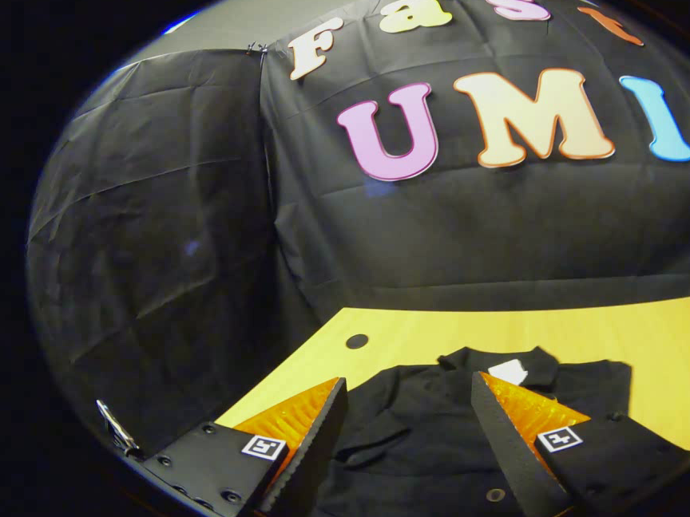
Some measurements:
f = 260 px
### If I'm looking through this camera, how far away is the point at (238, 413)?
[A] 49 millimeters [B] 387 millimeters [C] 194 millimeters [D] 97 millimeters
B

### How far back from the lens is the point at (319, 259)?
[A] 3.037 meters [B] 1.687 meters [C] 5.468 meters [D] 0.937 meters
D

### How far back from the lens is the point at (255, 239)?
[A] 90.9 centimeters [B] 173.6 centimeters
A

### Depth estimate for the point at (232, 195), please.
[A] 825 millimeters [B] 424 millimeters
A

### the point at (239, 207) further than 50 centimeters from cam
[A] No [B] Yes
B

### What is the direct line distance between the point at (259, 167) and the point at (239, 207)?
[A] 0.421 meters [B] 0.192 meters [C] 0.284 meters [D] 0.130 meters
B

